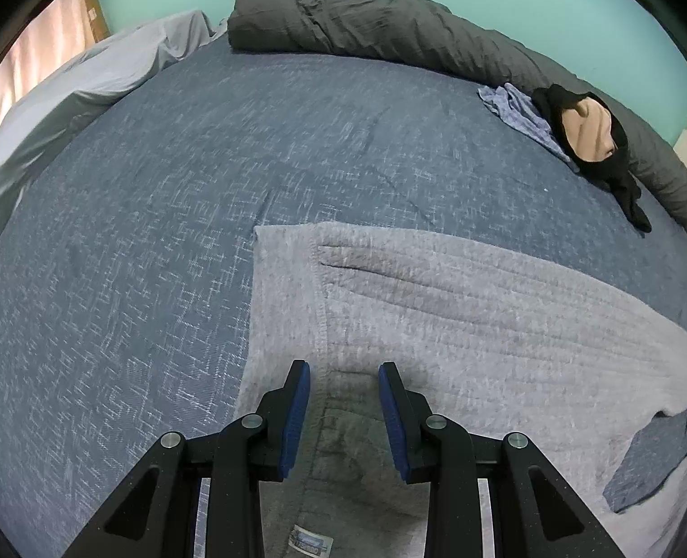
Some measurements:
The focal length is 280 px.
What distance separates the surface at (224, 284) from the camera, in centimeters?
18.5 cm.
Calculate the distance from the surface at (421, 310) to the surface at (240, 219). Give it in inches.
They're about 6.2 in apart.
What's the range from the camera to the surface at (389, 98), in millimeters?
Its depth is about 365 mm.
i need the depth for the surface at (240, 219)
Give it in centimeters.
Depth: 21.7 cm.
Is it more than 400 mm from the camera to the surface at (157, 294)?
Nope.
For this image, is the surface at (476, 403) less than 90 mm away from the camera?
Nope.
